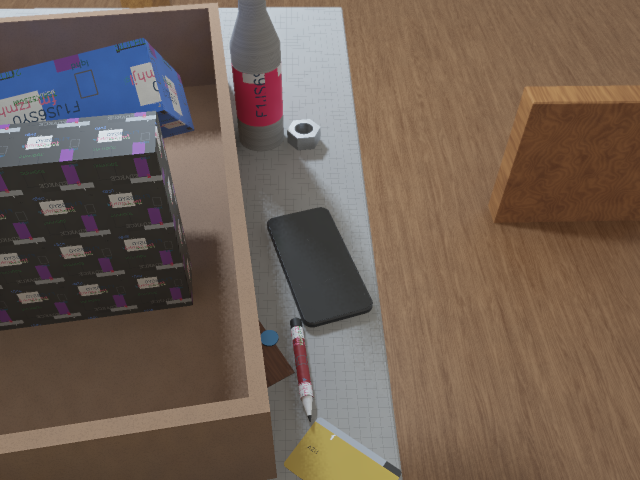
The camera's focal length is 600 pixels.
Estimate the true distance between the spot at [204, 362] and the phone near [318, 267]. Report lengths in m. A rough figure will do.
Answer: 0.16 meters.
Not the pixel distance, the real one: how far is the marker near [302, 365] from the nut near [303, 134] (m)? A rough figure will do.
Answer: 0.34 meters.
how far away is the nut near [303, 134] from the camera in this shot
Report lengths in m. A rough figure will do.
Answer: 0.78 meters.
What is the depth value of the marker near [302, 365] (m)? A rough figure will do.
Answer: 0.56 meters.
How do the spot at [6, 400] and the phone near [318, 267] compare, which is closer to the camera?
Answer: The spot at [6, 400].
Which has the larger depth value, the spot at [182, 209] or the card near [336, 457]?
Answer: The spot at [182, 209].
Straight-line distance, the spot at [404, 385] to the spot at [6, 400] (m)? A rough figure will do.
Answer: 1.08 meters.
